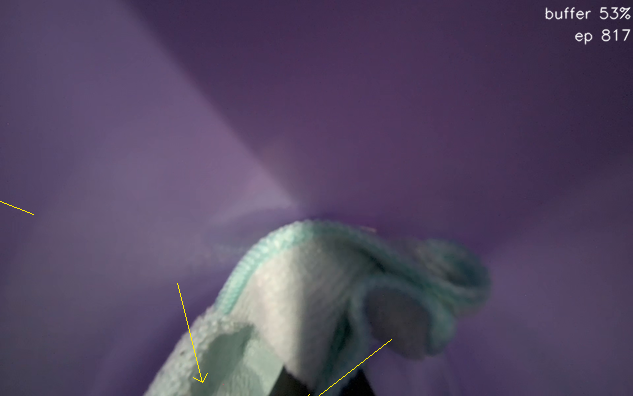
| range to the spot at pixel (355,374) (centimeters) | 6.2 |
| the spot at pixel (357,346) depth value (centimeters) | 6.3 |
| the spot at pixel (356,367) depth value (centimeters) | 6.2 |
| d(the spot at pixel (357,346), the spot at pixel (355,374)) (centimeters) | 0.7 |
